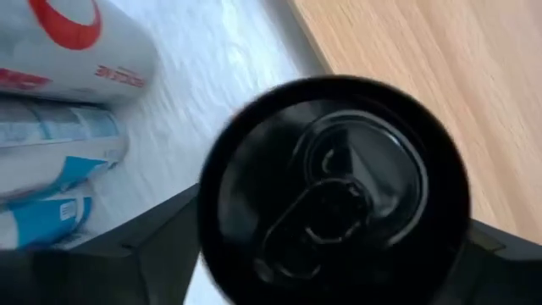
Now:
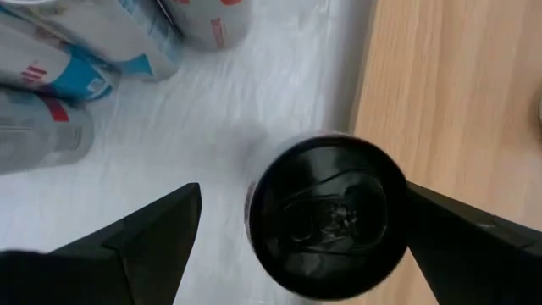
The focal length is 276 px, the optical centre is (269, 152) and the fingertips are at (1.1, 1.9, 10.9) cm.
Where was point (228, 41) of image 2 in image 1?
[144, 74]
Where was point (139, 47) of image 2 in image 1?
[56, 156]
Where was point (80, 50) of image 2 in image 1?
[18, 198]
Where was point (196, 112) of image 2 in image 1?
[174, 155]
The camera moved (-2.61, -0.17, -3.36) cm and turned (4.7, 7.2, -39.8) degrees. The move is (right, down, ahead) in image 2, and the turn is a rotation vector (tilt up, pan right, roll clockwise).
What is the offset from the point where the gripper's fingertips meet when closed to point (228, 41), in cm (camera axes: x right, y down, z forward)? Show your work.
Same point in image 1: (144, 74)
Lens distortion: small
Without the rotation = (144, 74) rotated by (-4.7, -7.2, 39.8) degrees = (182, 19)
Parallax in x = 182 − 228 = -46 px
Pixels from centre = 182 − 269 = -87 px
Depth = (focal length × move right − pixels from centre × move ahead) / parallax = (276 × (-2.61) − (-87) × (-3.36)) / (-46) = (-720.36 − 292.32) / (-46) = -1012.68 / (-46) = 22.0 cm
Right of the camera ≈ -3.3 cm
Down from the camera ≈ -9.0 cm
Offset = (right, down, depth) − fingertips = (-3.3, -9.0, 22.0) − (1.1, 1.9, 10.9) = (-4.4, -10.9, 11.1) cm
Is that point where the fingertips would close? no
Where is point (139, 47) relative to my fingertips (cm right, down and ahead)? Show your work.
Same point in image 1: (56, 156)
Lens distortion: small
Without the rotation = (56, 156) rotated by (-4.7, -7.2, 39.8) degrees = (47, 17)
Parallax in x = 47 − 139 = -92 px
Pixels from centre = 47 − 269 = -222 px
Depth = (focal length × move right − pixels from centre × move ahead) / parallax = (276 × (-2.61) − (-222) × (-3.36)) / (-92) = (-720.36 − 745.92) / (-92) = -1466.28 / (-92) = 15.9 cm
Right of the camera = (x − centre x) × depth / focal length = (139 − 269) × 15.9 / 276 = -7.5 cm
Down from the camera = (y − centre y) × depth / focal length = (47 − 152) × 15.9 / 276 = -6.0 cm
Offset = (right, down, depth) − fingertips = (-7.5, -6.0, 15.9) − (1.1, 1.9, 10.9) = (-8.6, -7.9, 5.0) cm
Is that point where the fingertips would close? no
